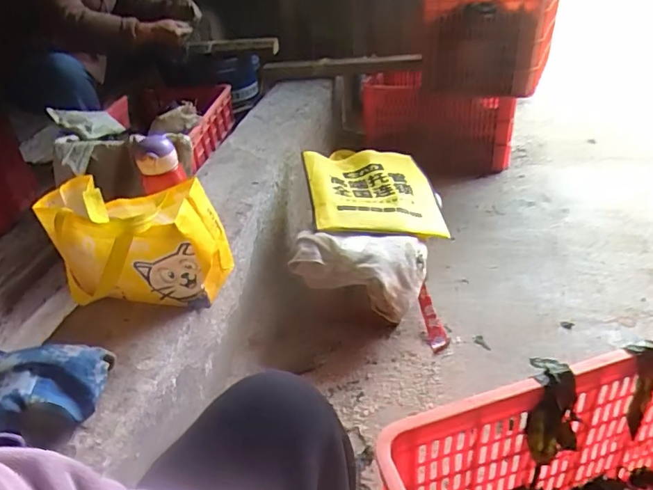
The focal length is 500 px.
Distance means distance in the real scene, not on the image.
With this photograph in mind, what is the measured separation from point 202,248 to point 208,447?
1.371ft

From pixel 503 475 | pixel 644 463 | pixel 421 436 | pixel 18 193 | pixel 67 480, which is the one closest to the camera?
pixel 67 480

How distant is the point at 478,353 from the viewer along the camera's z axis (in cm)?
101.4

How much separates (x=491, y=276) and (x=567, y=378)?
25.32 inches

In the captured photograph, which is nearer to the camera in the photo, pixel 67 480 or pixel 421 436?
pixel 67 480

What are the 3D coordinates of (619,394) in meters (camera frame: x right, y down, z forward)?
(0.374, 0.191, 0.637)

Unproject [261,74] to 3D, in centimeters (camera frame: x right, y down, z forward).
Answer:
(-24.2, -63.7, 186.7)

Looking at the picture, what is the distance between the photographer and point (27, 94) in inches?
53.87

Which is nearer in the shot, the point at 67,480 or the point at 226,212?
the point at 67,480

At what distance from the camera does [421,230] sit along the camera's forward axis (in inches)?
43.01

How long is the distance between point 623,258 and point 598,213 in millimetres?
258

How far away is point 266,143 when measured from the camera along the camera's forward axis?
49.96 inches

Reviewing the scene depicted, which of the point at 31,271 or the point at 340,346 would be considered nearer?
the point at 340,346

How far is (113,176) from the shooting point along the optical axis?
1227 millimetres

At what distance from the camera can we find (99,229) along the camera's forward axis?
69.7 cm

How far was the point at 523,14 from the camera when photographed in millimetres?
1322

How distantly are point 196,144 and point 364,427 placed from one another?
835 millimetres

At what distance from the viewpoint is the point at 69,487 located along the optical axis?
0.246m

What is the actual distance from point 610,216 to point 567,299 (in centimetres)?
44.9

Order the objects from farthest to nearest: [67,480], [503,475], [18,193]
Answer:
[18,193] → [503,475] → [67,480]

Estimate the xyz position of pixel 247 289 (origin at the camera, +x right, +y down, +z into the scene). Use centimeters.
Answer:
(-16.5, 9.3, 104.4)

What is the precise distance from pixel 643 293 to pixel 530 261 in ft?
0.832

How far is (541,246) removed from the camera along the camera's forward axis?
4.346ft
